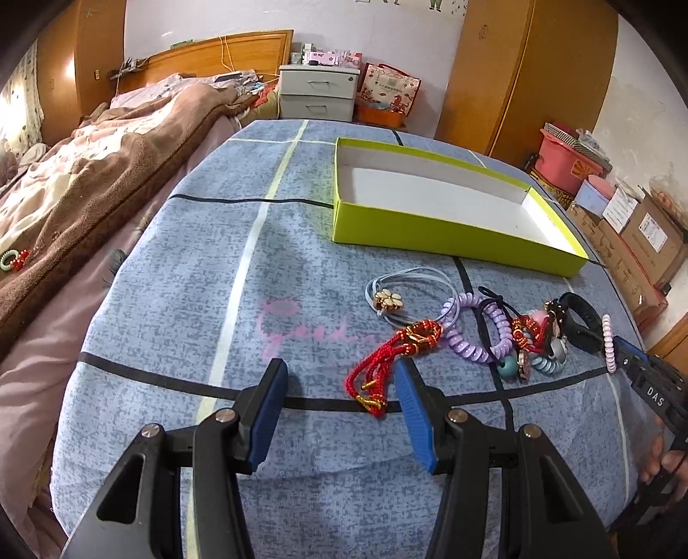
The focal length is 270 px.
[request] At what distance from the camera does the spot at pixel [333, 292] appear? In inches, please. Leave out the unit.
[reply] 6.3
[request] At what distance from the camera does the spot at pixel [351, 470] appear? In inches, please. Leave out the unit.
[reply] 3.7
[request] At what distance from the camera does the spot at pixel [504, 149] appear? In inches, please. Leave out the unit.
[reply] 34.2
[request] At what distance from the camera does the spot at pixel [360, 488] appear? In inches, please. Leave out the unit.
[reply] 3.6
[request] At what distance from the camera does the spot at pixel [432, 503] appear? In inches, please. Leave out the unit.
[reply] 3.4
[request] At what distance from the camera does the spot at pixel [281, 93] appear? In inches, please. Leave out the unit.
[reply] 39.7
